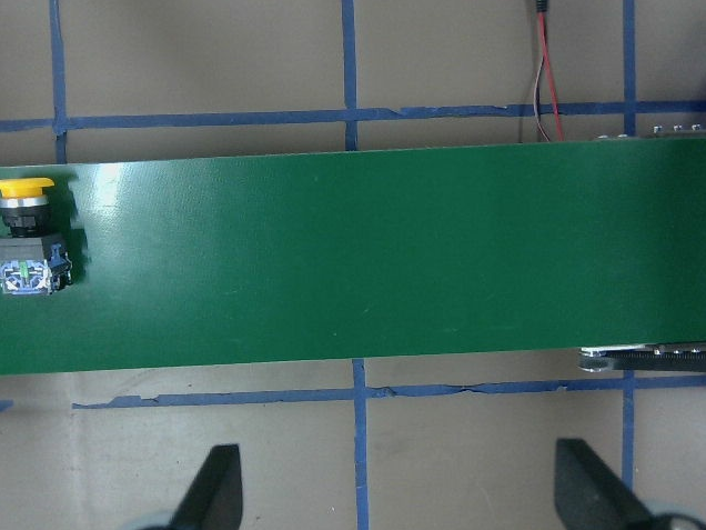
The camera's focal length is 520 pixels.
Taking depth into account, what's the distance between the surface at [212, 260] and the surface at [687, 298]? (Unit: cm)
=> 34.7 cm.
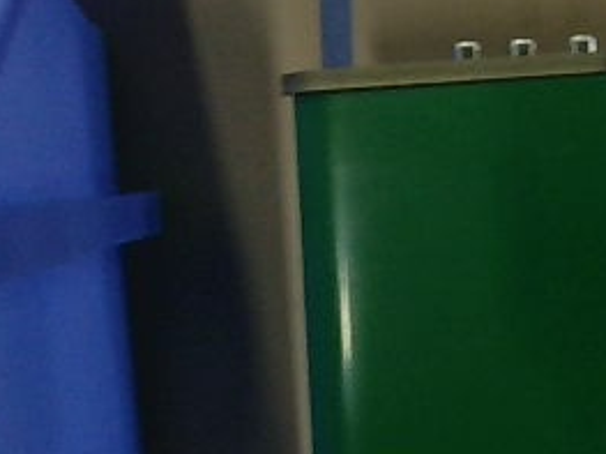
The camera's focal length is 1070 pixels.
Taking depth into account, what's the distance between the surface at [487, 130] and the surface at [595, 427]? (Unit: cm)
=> 7.7 cm.
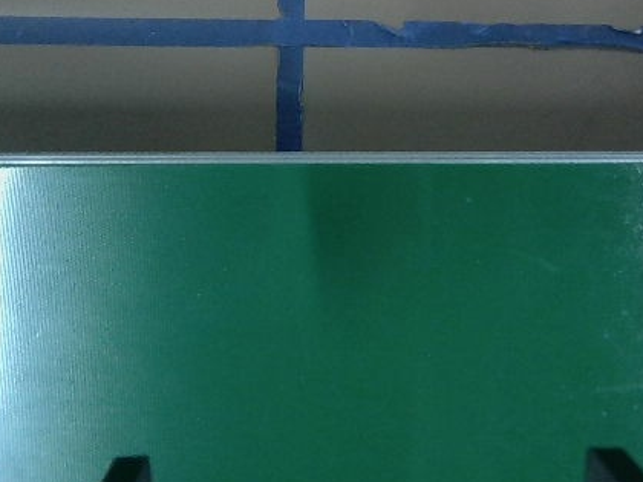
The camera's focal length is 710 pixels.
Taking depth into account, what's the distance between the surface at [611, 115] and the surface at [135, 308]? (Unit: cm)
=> 19.0 cm.
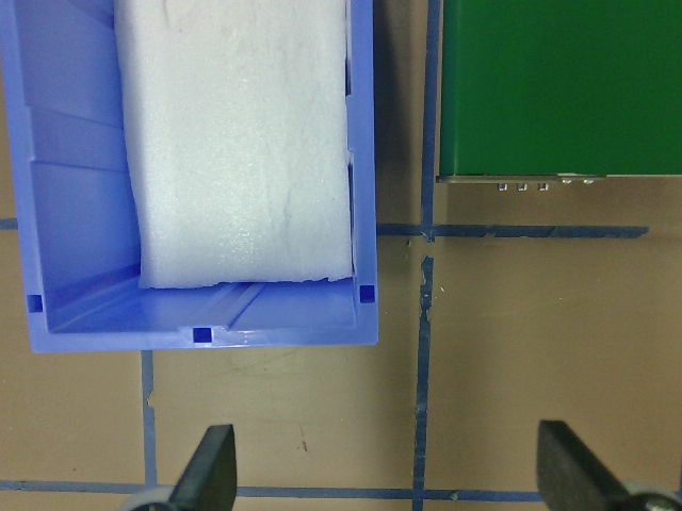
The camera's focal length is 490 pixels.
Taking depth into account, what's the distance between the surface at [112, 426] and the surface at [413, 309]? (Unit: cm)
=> 28.2 cm.
